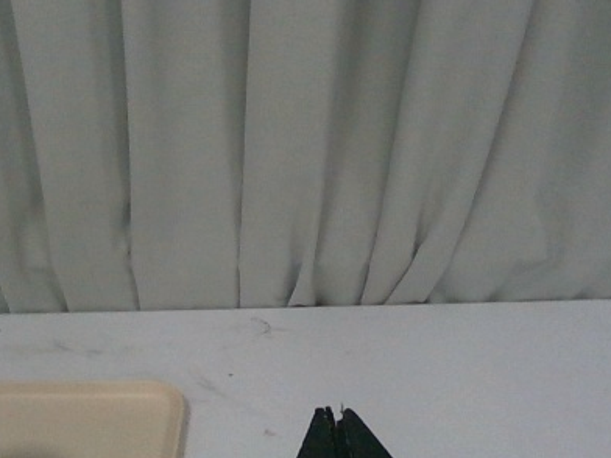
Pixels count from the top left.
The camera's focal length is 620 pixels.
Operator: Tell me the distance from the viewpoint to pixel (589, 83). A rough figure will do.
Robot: 21 in
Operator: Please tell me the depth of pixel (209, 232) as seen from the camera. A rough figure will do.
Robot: 22 in
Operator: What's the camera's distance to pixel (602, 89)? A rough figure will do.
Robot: 21 in
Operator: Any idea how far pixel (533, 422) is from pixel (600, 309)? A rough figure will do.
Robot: 8 in
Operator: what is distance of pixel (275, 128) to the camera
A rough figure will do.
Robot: 20 in
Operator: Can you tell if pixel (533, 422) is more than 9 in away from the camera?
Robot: yes
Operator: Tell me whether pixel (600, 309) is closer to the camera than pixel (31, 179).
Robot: no
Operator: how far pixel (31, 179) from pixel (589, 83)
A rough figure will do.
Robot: 18 in
